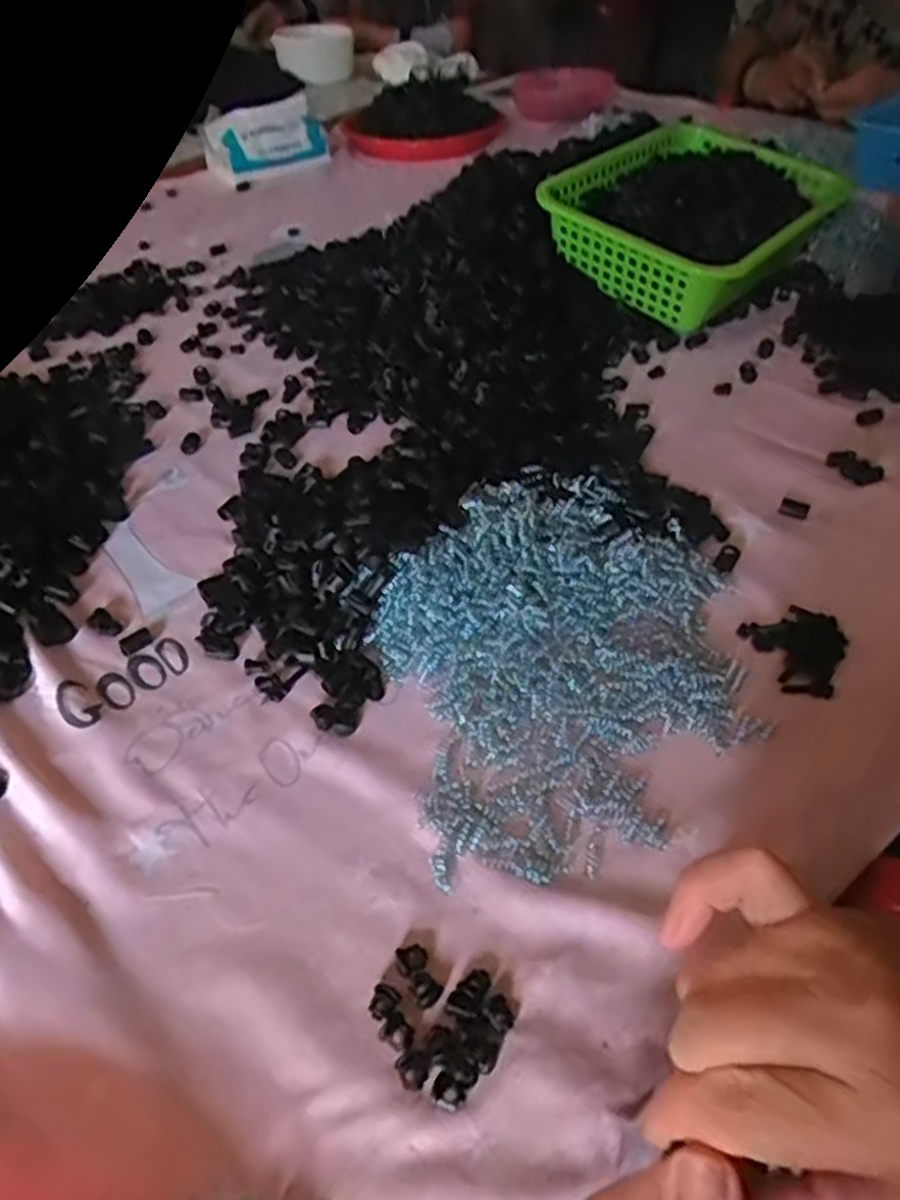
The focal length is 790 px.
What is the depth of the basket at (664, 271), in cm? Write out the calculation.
Opposite edges: (537, 200), (851, 186)
Physical size ≈ 31.9 cm
Size in pixels = √((851 − 537)² + (200 − 186)²) = 314 px
Depth = focal length × physical size / size in pixels = 790 × 31.9 / 314 = 80.3 cm
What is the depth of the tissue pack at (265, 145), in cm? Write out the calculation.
Opposite edges: (205, 160), (325, 128)
Physical size ≈ 17.0 cm
Size in pixels = √((325 − 205)² + (160 − 128)²) = 124 px
Depth = focal length × physical size / size in pixels = 790 × 17.0 / 124 = 108.3 cm
